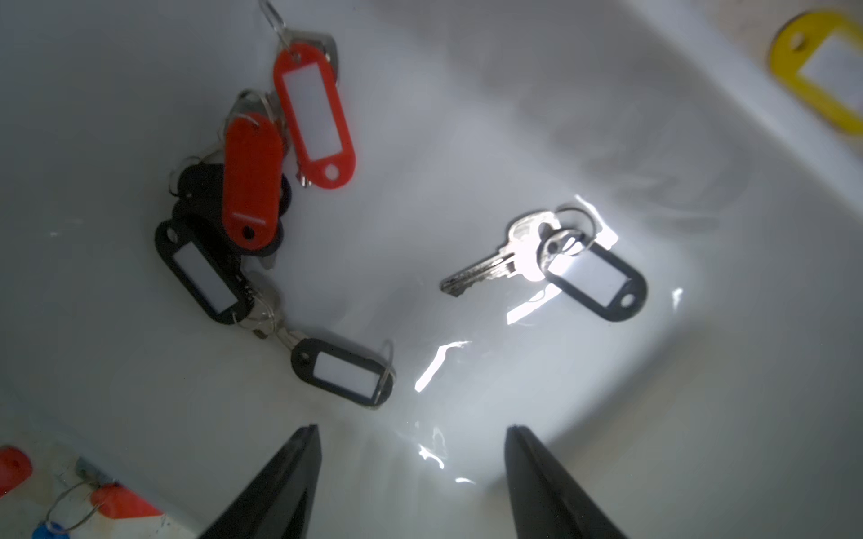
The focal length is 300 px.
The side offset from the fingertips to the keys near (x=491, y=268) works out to 3 cm right.
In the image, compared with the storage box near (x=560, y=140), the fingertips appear lower.
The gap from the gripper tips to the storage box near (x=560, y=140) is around 11 cm.
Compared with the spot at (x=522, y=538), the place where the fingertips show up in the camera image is higher.
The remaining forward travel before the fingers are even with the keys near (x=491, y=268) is 5 cm.
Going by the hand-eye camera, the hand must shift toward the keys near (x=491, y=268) up.
